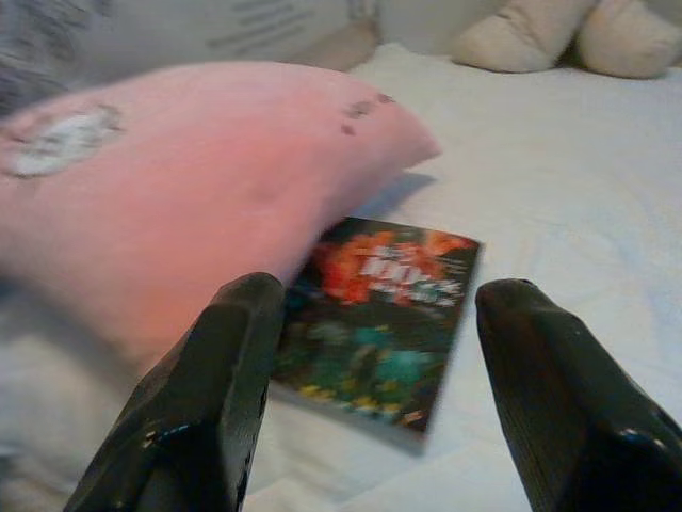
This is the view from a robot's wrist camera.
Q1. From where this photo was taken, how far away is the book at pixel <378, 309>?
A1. 332 millimetres.

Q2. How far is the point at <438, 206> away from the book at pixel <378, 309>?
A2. 195 millimetres.

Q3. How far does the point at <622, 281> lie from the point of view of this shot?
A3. 377 millimetres.

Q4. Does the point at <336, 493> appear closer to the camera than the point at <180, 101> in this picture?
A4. Yes.

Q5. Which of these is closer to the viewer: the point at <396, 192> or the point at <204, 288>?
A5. The point at <204, 288>.

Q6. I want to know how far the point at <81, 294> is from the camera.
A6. 258 millimetres.

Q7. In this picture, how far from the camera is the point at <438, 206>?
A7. 483 millimetres.

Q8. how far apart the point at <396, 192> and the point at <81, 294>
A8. 348 millimetres.

